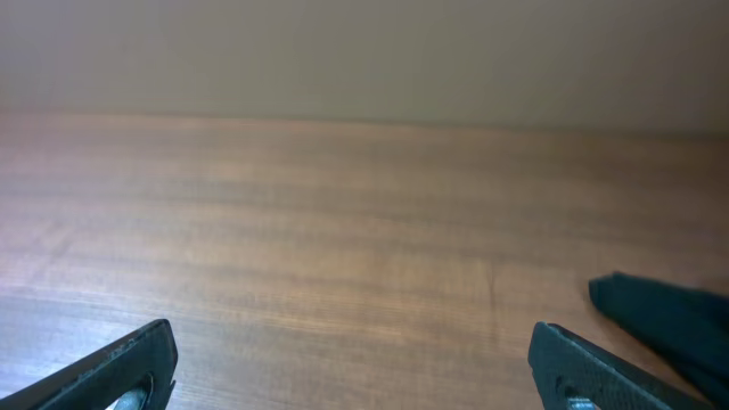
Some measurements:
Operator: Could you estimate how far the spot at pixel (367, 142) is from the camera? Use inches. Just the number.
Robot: 21.7
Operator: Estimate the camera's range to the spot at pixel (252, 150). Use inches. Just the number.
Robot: 21.3
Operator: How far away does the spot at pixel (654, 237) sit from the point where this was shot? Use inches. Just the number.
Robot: 15.0
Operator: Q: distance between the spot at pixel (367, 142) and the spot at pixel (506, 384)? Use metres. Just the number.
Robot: 0.374
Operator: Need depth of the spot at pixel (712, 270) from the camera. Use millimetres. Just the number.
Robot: 344
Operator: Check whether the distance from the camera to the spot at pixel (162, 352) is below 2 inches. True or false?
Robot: False.
